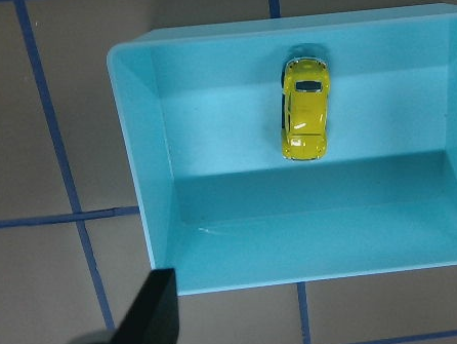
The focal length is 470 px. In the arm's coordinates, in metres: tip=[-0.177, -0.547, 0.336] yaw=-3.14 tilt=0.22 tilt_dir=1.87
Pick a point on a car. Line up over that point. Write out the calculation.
Car: at (305, 76)
Going straight down, the gripper lands at: (274, 62)
Error right in the picture: about 0.029 m
Error up in the picture: about -0.009 m
Picture right, in the arm's axes = (cos(yaw), sin(yaw)) = (cos(-3.14), sin(-3.14)) = (-1.000, -0.002)
Picture up, in the arm's axes = (-sin(yaw), cos(yaw)) = (0.002, -1.000)
Move = error right * picture right + error up * picture up = 0.029 * (-1.000, -0.002) + (-0.009) * (0.002, -1.000) = (-0.029, 0.009) m
New position = tip + move = (-0.177, -0.547) + (-0.029, 0.009) = (-0.206, -0.538) m
Length of the move = sqrt((-0.029)^2 + 0.009^2) = 0.030 m
Already lined up (within 0.02 m)? 0.030 >= 0.02, so no
